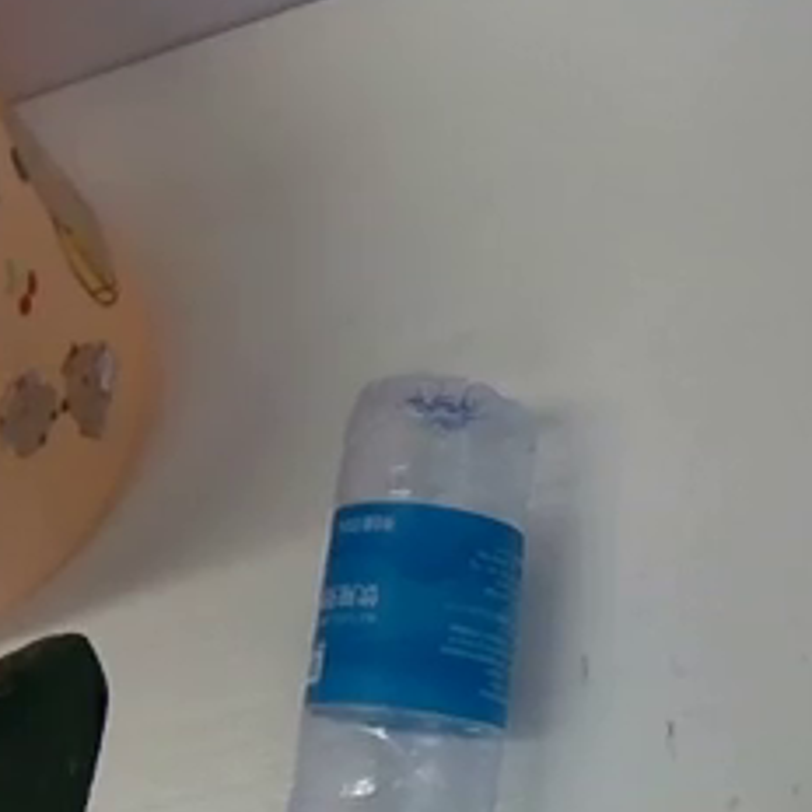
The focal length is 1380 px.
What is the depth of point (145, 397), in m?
0.497
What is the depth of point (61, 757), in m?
0.139
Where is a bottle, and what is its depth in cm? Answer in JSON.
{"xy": [404, 736], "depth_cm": 40.6}
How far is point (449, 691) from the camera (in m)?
0.405
